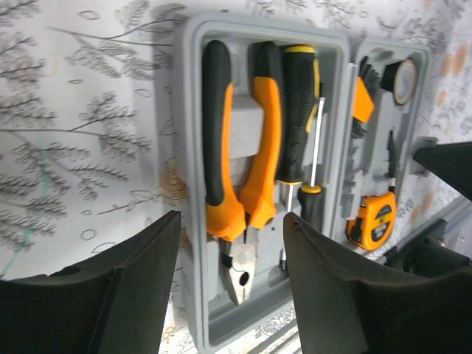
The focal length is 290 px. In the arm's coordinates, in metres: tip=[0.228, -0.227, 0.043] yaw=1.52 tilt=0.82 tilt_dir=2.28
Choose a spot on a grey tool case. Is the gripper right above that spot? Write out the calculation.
Grey tool case: at (217, 321)
Spot straight below the gripper: (220, 210)
Gap right in the image ≈ 0.006 m
Gap up in the image ≈ -0.094 m
Image right, in the arm's axes = (cos(yaw), sin(yaw)) = (cos(1.52), sin(1.52)) = (0.051, 0.999)
Image up, in the arm's axes = (-sin(yaw), cos(yaw)) = (-0.999, 0.051)
Move = gap right · image right + gap up · image up = 0.006 · (0.051, 0.999) + (-0.094) · (-0.999, 0.051) = (0.094, 0.001) m
New position = tip + move = (0.228, -0.227) + (0.094, 0.001) = (0.322, -0.226) m
Distance to move = √(0.094² + 0.001²) = 0.094 m
Lined up (within 0.02 m)? 0.094 ≥ 0.02, so no
